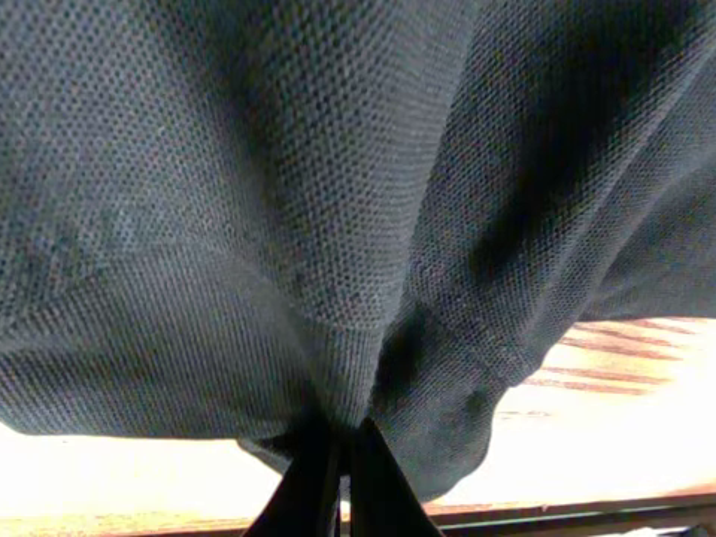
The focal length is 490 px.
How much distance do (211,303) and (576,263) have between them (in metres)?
0.073

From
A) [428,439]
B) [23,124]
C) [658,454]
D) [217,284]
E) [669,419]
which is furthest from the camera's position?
[658,454]

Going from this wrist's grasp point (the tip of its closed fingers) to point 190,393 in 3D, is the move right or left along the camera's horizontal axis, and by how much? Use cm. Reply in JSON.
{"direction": "left", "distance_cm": 3.1}

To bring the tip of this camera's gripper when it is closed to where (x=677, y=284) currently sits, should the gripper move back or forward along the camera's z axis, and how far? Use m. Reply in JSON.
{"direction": "forward", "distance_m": 0.046}

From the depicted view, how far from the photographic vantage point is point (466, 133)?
8.4 cm

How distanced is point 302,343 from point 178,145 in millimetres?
39

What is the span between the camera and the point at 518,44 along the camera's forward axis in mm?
78

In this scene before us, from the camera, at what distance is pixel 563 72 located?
0.262 feet

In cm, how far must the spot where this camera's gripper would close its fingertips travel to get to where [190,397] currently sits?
3.2

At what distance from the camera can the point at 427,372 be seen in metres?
0.107

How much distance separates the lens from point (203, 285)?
84 millimetres

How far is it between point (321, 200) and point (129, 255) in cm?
3.5

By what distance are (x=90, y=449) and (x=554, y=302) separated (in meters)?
0.139

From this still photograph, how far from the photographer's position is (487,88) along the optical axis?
0.081m

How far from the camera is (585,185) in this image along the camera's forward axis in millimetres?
84

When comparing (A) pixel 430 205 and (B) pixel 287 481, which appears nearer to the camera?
(B) pixel 287 481

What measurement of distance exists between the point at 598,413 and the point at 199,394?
18.3 cm

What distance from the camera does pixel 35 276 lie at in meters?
0.070

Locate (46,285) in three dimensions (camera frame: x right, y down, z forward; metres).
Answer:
(-0.047, 0.003, 0.071)

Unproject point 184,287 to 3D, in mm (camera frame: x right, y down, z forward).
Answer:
(-30, 3, 83)

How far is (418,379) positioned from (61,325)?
0.231 feet

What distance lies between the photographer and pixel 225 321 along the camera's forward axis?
0.292ft

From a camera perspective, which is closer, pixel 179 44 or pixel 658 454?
pixel 179 44

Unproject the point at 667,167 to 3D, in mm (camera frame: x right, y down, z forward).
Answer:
(62, -20, 97)

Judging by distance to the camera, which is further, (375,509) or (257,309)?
(257,309)

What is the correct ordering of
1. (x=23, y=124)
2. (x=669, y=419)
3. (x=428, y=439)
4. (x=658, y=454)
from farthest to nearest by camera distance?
(x=658, y=454), (x=669, y=419), (x=428, y=439), (x=23, y=124)

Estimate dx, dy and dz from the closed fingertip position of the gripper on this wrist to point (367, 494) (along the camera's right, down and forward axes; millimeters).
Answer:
(4, -4, -31)
